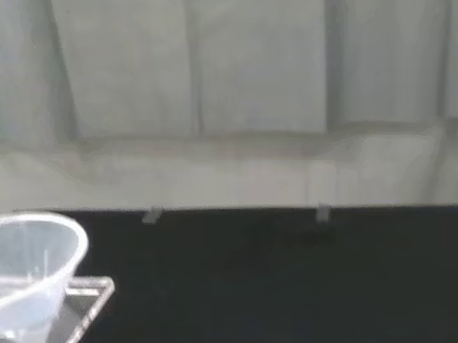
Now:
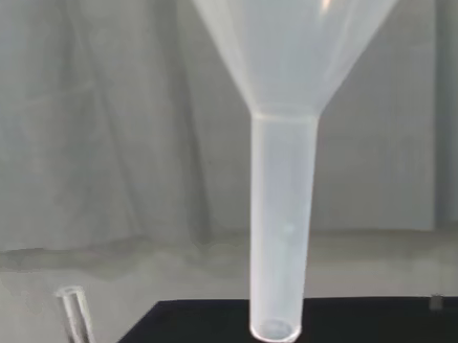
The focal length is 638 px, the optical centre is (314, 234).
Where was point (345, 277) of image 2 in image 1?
[233, 185]
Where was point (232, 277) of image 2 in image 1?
[108, 186]
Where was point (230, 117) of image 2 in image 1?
[93, 0]
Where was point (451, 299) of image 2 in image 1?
[338, 210]
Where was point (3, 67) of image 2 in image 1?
out of view
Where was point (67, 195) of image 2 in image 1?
out of view
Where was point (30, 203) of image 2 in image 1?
out of view
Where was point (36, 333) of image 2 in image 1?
out of view
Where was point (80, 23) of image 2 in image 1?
out of view
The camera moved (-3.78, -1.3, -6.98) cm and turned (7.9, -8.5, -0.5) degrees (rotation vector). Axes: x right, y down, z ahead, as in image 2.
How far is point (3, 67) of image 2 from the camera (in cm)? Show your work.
Match in image 1: out of view, so can't triangulate
Depth ≈ 119.4 cm
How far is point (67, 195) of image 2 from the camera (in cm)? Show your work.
Match in image 1: out of view, so can't triangulate
Depth ≈ 129.8 cm
